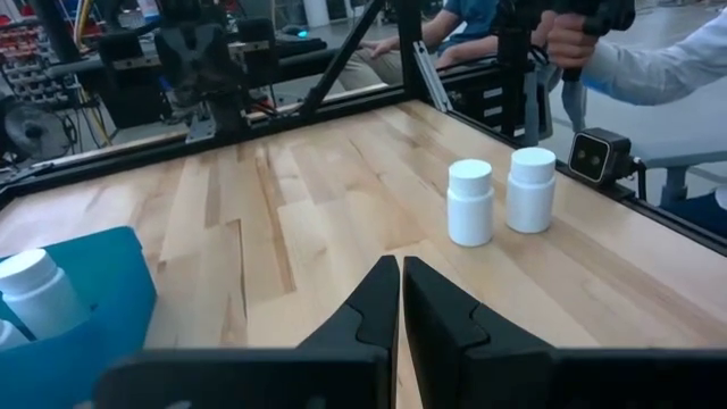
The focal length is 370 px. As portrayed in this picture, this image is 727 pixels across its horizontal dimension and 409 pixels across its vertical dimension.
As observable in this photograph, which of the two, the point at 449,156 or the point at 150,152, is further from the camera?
the point at 150,152

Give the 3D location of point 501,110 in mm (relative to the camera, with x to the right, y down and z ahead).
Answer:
(329, -237, 895)

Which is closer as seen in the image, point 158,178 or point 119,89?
point 119,89

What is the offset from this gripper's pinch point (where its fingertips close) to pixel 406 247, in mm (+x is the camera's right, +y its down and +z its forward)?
(33, 24, 296)

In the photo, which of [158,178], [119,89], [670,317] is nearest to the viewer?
[670,317]

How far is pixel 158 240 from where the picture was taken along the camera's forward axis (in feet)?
1.587

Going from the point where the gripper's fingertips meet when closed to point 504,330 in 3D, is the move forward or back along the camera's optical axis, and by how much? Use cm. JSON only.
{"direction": "back", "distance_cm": 4.5}

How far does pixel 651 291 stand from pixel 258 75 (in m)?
0.483

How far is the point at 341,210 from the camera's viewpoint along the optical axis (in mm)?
493

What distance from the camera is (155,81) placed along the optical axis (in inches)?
17.04

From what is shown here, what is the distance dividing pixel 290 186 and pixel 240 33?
8.72 inches

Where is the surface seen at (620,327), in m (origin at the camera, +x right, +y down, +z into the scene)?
(0.195, 0.092, 0.280)

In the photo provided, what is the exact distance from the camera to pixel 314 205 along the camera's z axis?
0.516 meters

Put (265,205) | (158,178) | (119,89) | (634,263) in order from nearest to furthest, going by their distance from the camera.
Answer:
1. (634,263)
2. (119,89)
3. (265,205)
4. (158,178)

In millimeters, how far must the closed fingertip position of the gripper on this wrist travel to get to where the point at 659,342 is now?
266

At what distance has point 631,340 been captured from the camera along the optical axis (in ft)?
0.882

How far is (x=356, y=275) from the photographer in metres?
0.375

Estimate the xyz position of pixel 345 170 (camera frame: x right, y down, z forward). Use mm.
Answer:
(-33, -59, 586)

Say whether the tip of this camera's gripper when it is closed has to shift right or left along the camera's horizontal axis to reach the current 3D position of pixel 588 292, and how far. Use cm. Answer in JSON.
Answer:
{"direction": "right", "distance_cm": 18.2}

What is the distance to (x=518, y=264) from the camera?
35.8 cm

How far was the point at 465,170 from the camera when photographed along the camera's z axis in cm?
33.8

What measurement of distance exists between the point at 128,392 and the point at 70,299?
359 millimetres

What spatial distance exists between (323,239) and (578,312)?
0.272 metres

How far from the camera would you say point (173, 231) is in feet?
1.641

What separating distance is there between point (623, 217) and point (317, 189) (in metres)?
0.390

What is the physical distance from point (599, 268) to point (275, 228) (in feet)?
1.188

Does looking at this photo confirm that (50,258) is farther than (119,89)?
No
